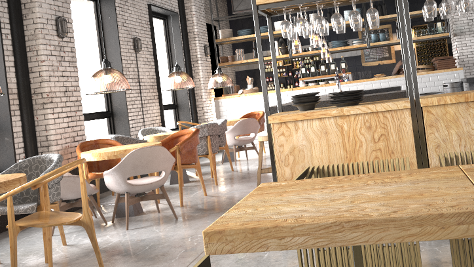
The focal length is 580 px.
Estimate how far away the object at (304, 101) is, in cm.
505.1
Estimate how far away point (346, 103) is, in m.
4.946
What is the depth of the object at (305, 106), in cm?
505.0
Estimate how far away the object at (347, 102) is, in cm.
496.3
